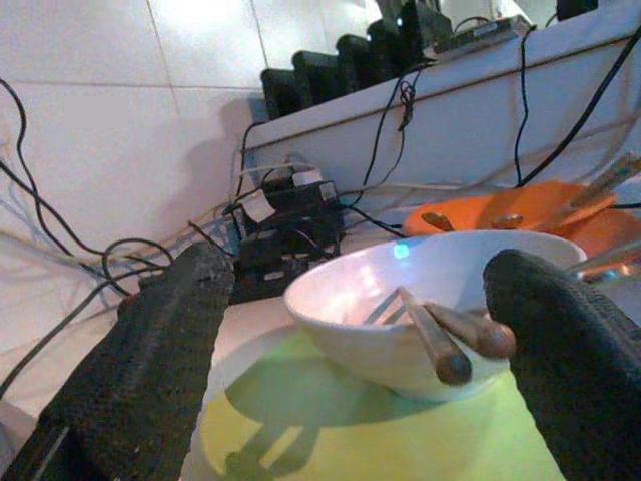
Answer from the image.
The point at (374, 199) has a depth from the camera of 27.0 inches.
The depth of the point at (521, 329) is 3.3 inches.
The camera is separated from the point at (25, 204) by 20.6 inches.
